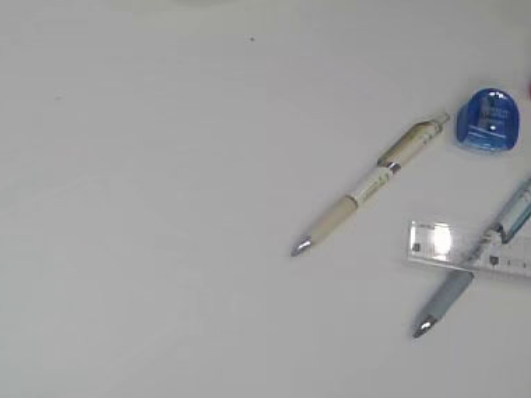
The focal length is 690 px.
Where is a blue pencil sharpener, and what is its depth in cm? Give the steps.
Location: (489, 118)
Endpoints: (487, 88), (487, 151)
Size in pixels = 151 - 88 = 63 px
Physical size ≈ 4.2 cm
Distance from the camera = focal length * physical size / size in pixels = 690 * 4.2 / 63 = 46.0 cm
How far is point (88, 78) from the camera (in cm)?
47.0
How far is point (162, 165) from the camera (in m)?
0.456
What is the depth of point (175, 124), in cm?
46.4
